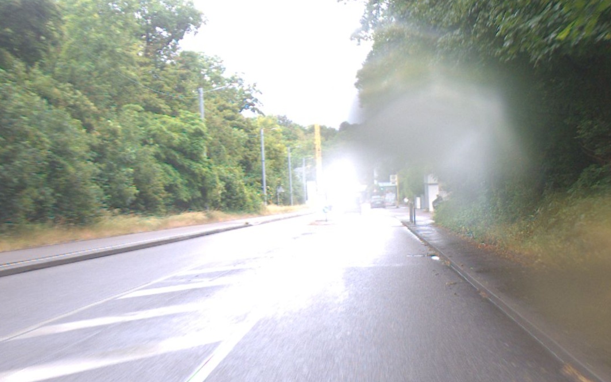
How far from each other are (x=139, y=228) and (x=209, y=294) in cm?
2723

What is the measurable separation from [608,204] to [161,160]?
4072 cm

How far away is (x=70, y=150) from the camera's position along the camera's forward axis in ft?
112

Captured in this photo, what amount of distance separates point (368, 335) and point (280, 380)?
269 cm

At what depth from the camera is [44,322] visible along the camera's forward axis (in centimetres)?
1168

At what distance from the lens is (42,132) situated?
32.9 meters

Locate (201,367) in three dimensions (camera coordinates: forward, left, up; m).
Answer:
(8.43, 0.95, -1.53)

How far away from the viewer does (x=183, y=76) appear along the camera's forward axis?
259 ft

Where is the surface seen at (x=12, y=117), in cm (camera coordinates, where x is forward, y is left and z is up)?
(2743, 860, 206)

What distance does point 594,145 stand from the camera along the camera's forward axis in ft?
60.2

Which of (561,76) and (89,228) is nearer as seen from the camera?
(561,76)

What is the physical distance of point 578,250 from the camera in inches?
672

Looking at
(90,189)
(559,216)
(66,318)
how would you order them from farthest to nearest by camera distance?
(90,189) > (559,216) > (66,318)

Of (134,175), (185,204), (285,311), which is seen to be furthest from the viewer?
(185,204)

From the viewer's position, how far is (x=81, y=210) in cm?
3516

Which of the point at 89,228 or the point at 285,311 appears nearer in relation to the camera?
the point at 285,311

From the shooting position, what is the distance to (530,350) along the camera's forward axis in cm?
945

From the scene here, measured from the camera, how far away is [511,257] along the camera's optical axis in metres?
20.5

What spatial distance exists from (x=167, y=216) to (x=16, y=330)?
42120 mm

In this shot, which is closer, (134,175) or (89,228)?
(89,228)

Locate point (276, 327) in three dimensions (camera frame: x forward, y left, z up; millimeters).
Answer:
(11060, 344, -1554)

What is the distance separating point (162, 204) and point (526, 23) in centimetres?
3777

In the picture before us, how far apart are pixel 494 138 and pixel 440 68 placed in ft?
30.6
